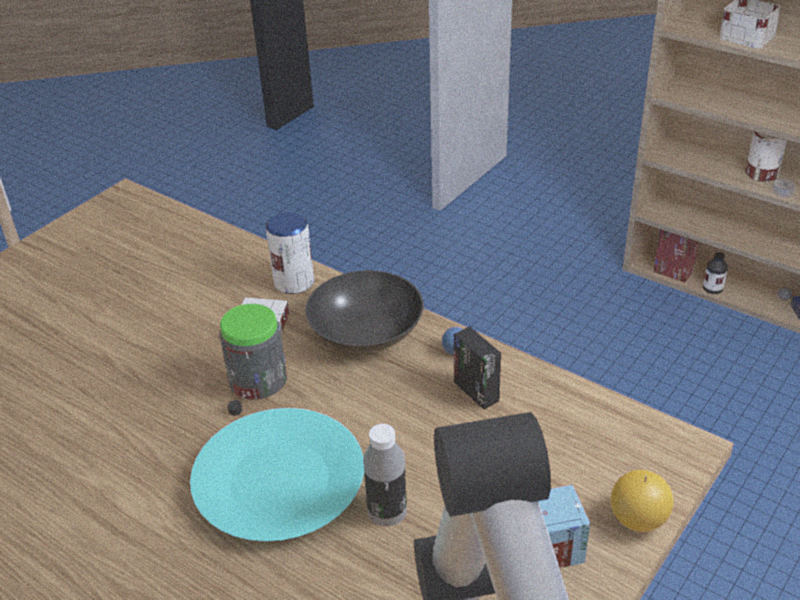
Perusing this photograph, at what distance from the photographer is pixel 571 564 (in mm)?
1208

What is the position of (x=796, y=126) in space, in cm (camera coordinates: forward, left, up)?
(257.7, -101.8, 44.5)

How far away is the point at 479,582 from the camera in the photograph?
0.99m

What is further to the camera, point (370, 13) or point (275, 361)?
point (370, 13)

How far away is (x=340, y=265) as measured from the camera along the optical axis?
10.429 ft

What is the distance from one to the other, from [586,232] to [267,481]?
84.51 inches

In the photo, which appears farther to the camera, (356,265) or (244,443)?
(356,265)

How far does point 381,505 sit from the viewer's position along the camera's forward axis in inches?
48.86

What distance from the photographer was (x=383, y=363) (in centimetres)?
150.2

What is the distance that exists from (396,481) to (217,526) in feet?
0.76

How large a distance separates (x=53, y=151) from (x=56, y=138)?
99 mm

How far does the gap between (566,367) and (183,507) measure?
1.65 m

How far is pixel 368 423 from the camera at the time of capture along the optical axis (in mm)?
1407

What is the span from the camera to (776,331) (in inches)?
112.73

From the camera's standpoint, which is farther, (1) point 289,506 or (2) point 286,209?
(2) point 286,209

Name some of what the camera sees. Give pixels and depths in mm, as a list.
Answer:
- plate [277, 474]: 1334 mm
- bowl [364, 310]: 1592 mm

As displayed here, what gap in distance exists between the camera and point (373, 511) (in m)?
1.26

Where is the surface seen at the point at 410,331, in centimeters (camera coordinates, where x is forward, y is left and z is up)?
(148.9, -1.6, -4.7)
